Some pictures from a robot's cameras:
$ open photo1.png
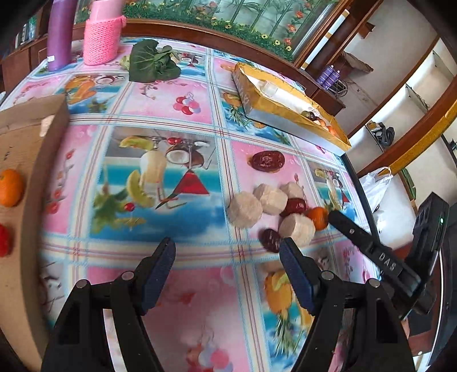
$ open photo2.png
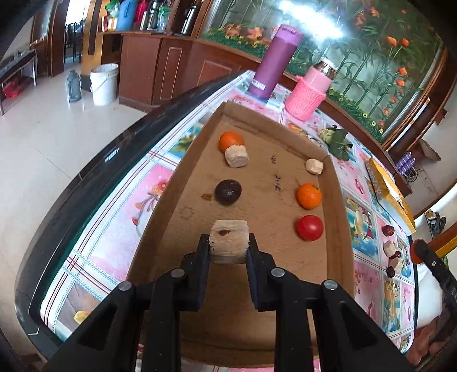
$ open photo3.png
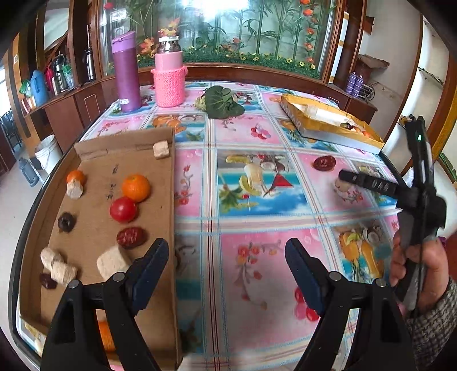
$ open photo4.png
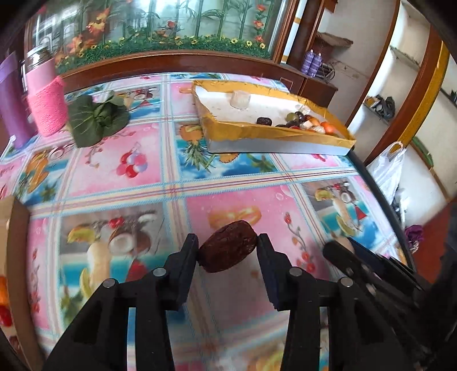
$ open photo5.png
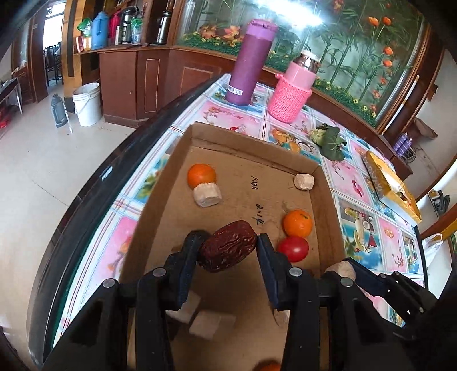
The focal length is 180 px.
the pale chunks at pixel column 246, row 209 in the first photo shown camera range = 15.2cm
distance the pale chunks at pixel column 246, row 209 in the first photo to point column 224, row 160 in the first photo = 7.4cm
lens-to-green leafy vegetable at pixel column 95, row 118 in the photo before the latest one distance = 18.9cm
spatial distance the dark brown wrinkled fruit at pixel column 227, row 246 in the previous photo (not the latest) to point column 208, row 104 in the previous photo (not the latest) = 27.4cm
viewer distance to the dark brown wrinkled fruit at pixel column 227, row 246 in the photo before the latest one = 10.9cm
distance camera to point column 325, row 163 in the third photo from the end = 26.5cm
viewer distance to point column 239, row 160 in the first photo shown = 21.0cm
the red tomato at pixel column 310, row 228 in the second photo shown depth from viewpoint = 17.4cm
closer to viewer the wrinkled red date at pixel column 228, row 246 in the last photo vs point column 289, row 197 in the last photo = the wrinkled red date at pixel column 228, row 246 in the last photo
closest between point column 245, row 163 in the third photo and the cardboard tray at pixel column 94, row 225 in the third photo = the cardboard tray at pixel column 94, row 225 in the third photo
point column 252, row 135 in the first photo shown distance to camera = 24.8cm
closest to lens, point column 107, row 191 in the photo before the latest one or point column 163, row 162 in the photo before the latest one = point column 107, row 191 in the photo before the latest one
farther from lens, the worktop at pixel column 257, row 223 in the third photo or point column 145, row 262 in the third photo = the worktop at pixel column 257, row 223 in the third photo
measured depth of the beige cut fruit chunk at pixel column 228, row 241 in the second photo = 10.9cm
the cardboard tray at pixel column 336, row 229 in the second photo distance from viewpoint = 19.9cm
